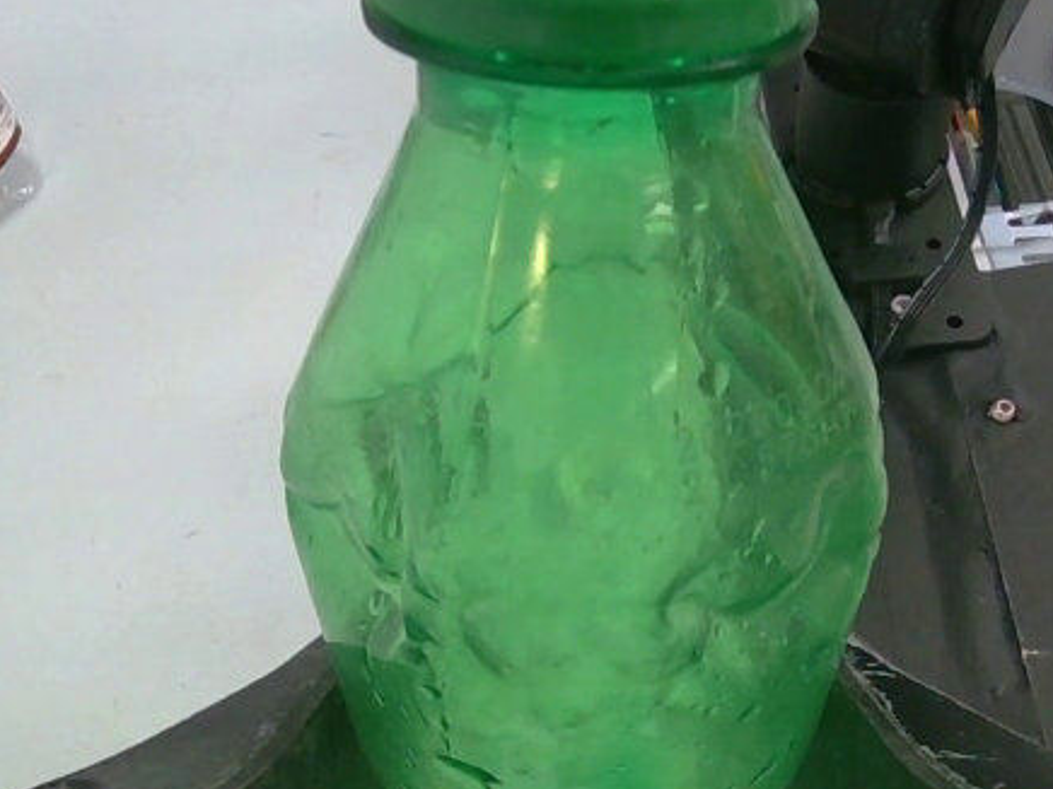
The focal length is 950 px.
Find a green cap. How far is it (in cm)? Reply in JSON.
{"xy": [530, 1], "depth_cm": 6.5}
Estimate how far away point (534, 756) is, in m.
0.094
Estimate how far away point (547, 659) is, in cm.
8.7
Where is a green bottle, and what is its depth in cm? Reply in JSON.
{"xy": [588, 486], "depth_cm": 7.9}
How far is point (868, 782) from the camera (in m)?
0.097
